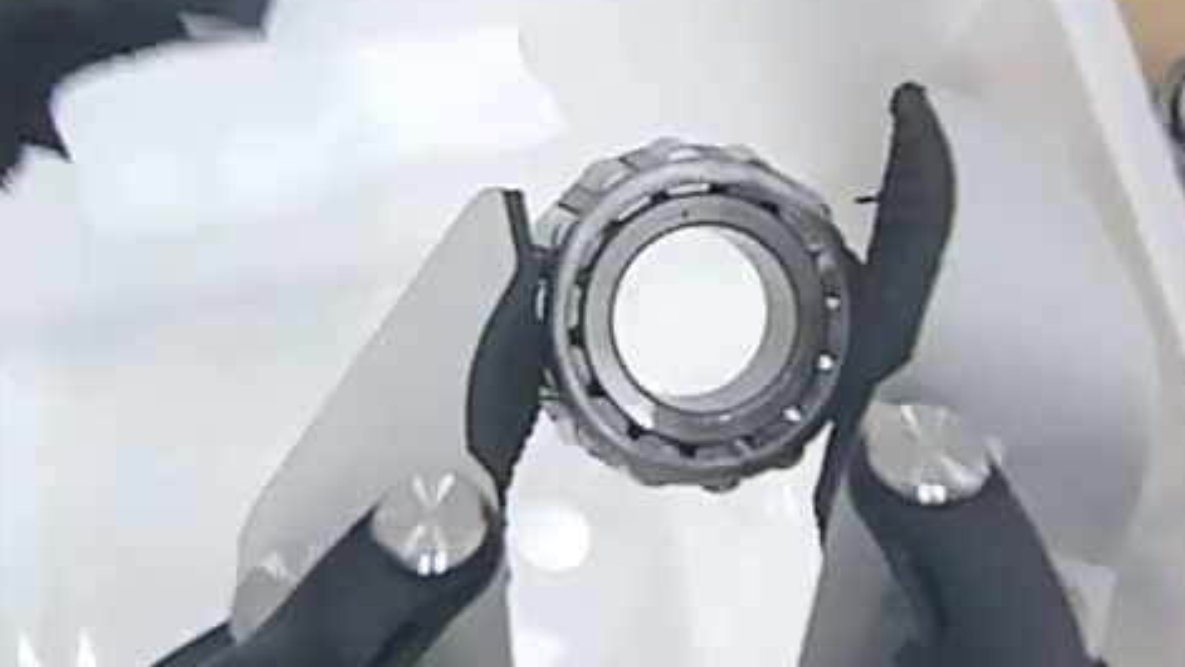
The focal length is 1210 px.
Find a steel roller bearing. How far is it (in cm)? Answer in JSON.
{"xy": [673, 434], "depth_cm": 11.7}
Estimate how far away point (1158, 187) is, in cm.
16.1
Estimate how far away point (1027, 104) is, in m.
0.181
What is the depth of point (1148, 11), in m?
0.281
